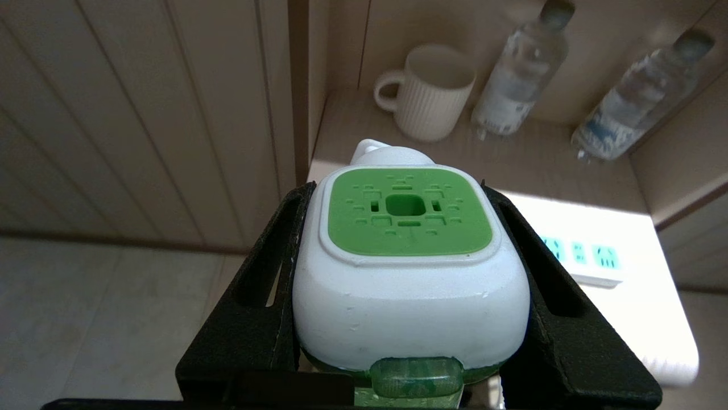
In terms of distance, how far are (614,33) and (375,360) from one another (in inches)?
21.29

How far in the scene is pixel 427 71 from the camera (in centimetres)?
49.2

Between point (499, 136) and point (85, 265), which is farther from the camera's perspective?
point (85, 265)

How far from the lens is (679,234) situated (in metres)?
0.902

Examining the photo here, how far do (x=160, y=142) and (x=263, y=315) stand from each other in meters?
0.777

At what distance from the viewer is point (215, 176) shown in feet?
2.678

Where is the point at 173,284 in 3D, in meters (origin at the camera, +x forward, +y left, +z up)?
(1.089, 0.565, -0.225)

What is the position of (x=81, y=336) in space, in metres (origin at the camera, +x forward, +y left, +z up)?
(1.003, 0.777, -0.351)

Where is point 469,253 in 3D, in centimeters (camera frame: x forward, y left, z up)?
(7.8, -2.2, -1.0)

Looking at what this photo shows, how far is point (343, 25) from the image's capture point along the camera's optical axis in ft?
1.534

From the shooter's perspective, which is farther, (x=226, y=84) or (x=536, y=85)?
(x=226, y=84)

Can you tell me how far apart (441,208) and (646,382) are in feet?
0.167

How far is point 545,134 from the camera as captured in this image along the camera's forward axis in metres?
0.555

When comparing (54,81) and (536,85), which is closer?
(536,85)

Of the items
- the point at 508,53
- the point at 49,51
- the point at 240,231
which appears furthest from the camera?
the point at 240,231

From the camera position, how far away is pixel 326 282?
0.076 metres

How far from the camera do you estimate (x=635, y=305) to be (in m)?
0.426

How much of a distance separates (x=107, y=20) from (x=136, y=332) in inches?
32.73

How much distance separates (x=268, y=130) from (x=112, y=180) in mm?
456

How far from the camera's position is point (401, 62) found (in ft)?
1.693

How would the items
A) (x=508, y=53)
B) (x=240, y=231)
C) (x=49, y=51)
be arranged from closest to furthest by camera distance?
1. (x=508, y=53)
2. (x=49, y=51)
3. (x=240, y=231)

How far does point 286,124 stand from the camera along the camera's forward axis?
66.3 cm

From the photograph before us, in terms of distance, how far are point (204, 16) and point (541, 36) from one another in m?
0.434
